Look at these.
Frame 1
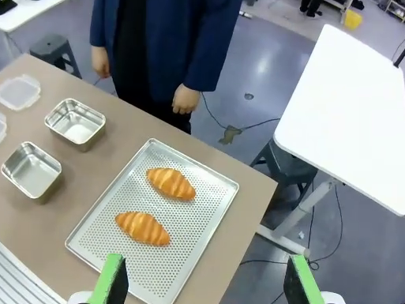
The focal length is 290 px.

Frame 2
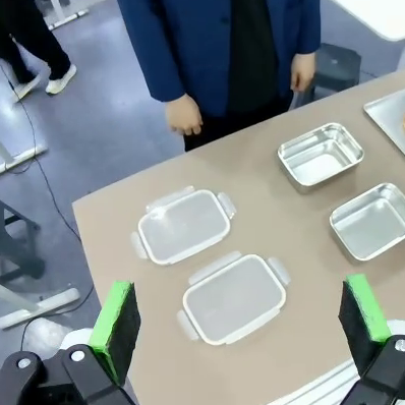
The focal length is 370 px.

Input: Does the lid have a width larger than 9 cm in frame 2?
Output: yes
